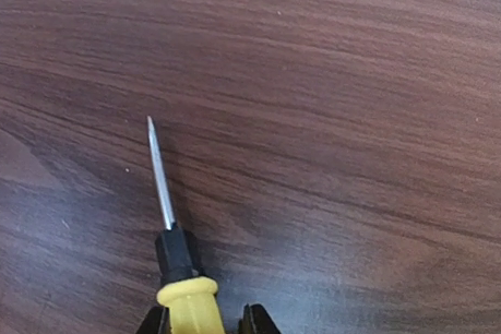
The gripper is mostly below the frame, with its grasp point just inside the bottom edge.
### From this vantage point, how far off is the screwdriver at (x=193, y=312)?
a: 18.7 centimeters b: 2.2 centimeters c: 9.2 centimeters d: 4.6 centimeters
c

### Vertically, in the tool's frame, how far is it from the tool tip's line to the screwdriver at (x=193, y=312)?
0.3 centimeters up

